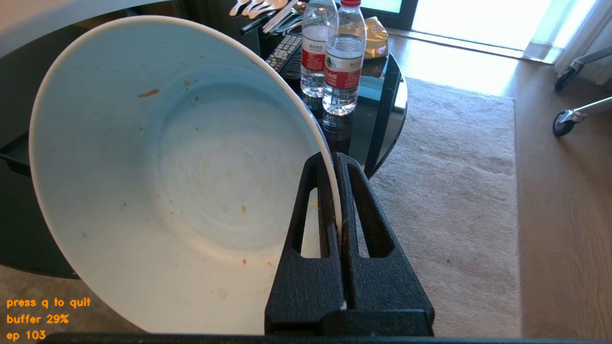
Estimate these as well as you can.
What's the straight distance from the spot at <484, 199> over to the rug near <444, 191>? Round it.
13 cm.
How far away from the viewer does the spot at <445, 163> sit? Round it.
110 cm.
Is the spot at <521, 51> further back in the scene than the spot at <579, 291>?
Yep.
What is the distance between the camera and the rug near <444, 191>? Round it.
102 cm.
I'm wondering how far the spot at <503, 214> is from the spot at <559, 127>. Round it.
54 cm.
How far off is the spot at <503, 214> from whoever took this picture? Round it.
96 cm.
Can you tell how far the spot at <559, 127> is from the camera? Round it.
119 cm.
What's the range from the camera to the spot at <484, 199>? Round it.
100 cm.
